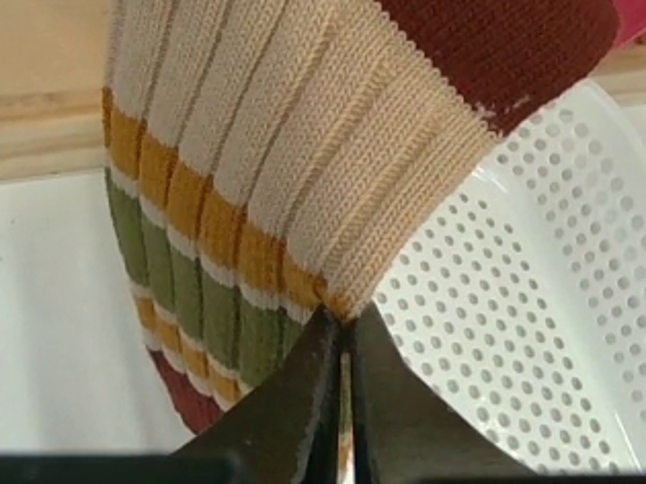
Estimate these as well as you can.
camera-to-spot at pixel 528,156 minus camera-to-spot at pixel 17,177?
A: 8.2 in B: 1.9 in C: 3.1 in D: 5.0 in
C
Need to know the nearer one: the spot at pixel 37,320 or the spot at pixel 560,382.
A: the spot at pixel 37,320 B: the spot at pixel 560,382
A
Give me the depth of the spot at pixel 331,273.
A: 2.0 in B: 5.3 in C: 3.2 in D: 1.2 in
B
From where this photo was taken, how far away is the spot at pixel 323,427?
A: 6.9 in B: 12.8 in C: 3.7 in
C
